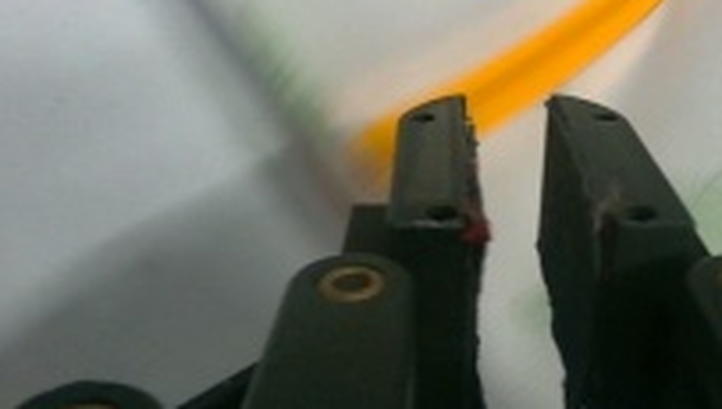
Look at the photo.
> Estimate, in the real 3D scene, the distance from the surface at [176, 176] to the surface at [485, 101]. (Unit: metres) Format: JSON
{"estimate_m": 0.073}
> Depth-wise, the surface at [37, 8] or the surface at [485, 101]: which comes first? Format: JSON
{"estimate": "surface at [37, 8]"}
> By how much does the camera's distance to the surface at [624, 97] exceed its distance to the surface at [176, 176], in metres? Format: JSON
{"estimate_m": 0.056}
